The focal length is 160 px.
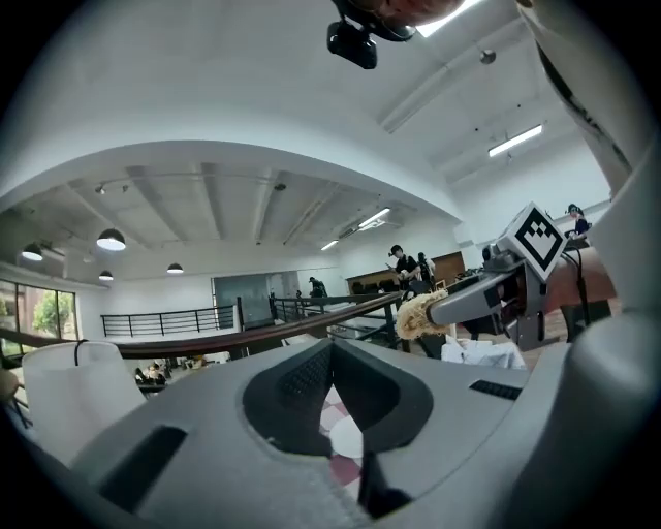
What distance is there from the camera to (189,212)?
10.837ft

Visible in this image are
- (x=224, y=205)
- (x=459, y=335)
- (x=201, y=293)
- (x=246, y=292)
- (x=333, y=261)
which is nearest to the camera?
(x=459, y=335)

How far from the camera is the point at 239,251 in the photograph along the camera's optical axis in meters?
5.699

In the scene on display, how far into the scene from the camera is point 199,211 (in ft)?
11.221

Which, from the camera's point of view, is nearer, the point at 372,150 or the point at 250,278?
the point at 372,150

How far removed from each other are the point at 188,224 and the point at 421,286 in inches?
230.43

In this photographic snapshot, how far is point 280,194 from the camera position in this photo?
3.628m

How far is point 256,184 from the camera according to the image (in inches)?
124.35

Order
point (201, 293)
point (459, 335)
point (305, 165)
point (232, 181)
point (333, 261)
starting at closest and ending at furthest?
point (305, 165) < point (459, 335) < point (232, 181) < point (201, 293) < point (333, 261)

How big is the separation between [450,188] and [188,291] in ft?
29.865

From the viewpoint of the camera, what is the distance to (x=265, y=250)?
20.444 feet

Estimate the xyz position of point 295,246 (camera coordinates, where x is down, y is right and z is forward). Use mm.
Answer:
(-708, -1492, 6846)

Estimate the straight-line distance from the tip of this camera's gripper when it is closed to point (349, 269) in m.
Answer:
6.811

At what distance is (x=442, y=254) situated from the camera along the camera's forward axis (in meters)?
3.983

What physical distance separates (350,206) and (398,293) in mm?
3845

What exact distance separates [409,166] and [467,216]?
102.70 inches

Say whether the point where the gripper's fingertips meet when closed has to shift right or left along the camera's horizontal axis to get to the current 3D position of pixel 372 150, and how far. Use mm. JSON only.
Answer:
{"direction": "right", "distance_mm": 510}

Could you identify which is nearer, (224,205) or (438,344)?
(438,344)

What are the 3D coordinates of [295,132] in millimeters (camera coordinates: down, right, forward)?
(-1085, -280, 1072)

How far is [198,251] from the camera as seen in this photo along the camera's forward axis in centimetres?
488.0

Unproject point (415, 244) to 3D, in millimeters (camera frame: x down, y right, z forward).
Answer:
(-577, 2777, 4636)

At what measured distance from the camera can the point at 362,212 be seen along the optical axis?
199.11 inches

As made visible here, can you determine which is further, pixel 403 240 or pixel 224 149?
pixel 403 240

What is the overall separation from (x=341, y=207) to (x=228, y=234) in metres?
4.162

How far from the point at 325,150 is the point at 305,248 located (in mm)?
5815

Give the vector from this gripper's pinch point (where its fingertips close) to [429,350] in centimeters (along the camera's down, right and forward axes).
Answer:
(46.2, 57.1, 63.6)

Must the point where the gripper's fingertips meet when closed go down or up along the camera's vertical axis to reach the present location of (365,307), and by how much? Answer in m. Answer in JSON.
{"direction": "down", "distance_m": 0.277}
